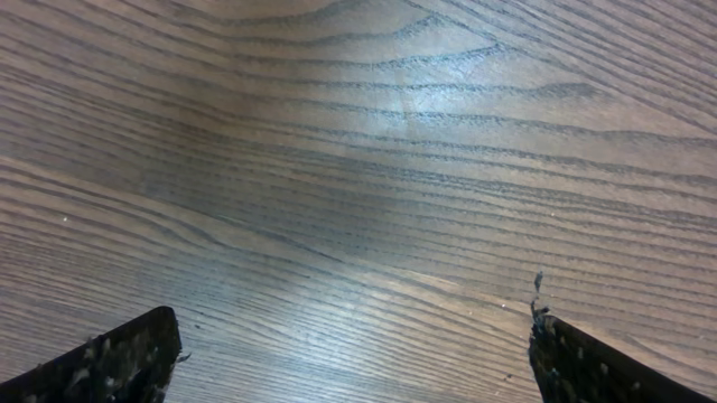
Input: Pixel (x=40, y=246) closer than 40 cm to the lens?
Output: yes
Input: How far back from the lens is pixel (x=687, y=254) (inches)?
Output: That's 8.2 in.
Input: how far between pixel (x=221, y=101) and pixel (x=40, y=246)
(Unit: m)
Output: They're about 0.117 m apart.
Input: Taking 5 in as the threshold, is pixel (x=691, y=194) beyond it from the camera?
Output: yes
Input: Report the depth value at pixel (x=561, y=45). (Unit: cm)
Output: The camera is 16.8 cm from pixel (x=561, y=45).
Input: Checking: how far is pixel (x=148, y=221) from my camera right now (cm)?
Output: Estimated at 17.8 cm.
